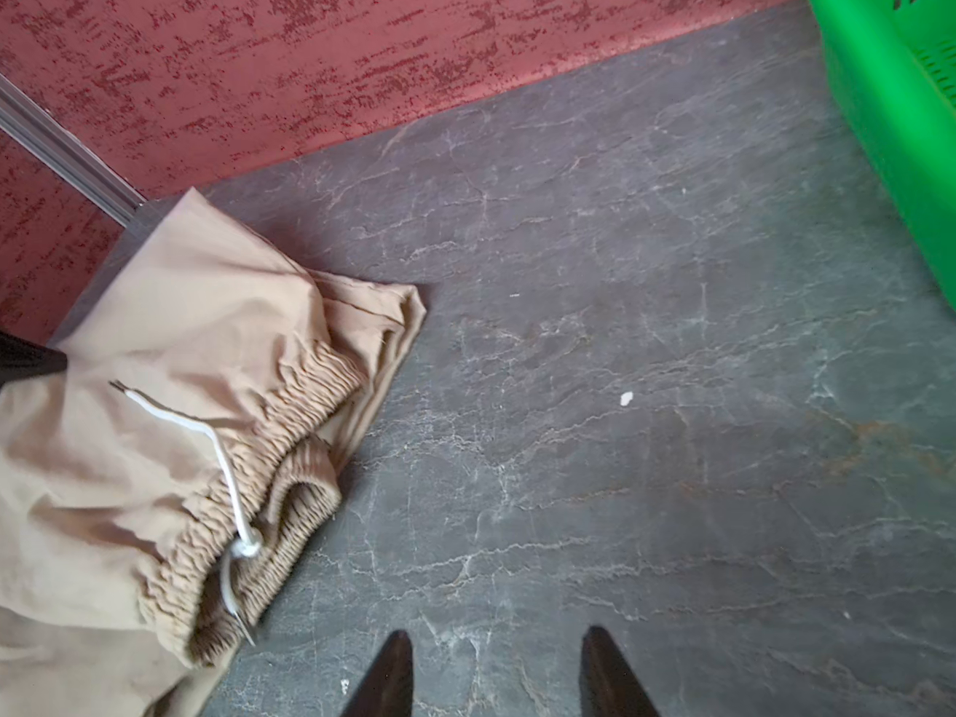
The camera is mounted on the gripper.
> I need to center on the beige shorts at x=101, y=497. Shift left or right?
Left.
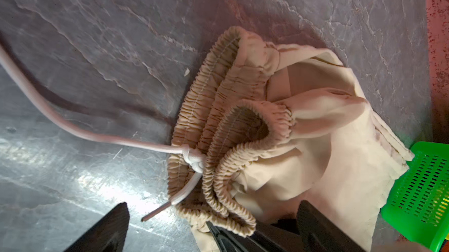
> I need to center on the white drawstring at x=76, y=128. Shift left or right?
Left.
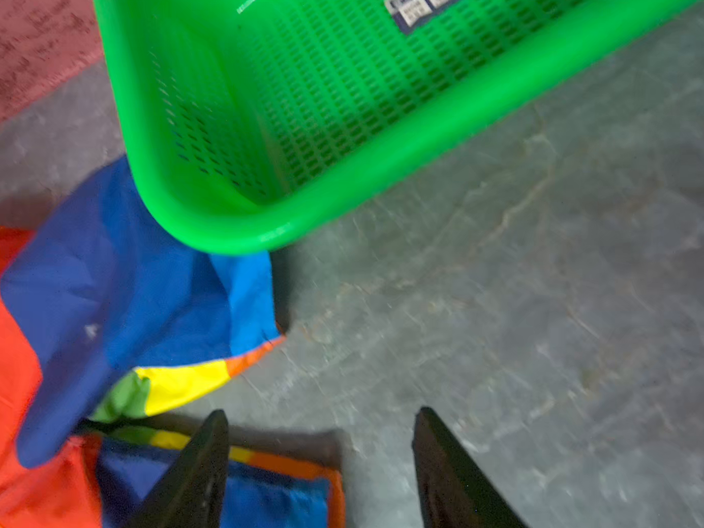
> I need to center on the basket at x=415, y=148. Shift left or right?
Right.
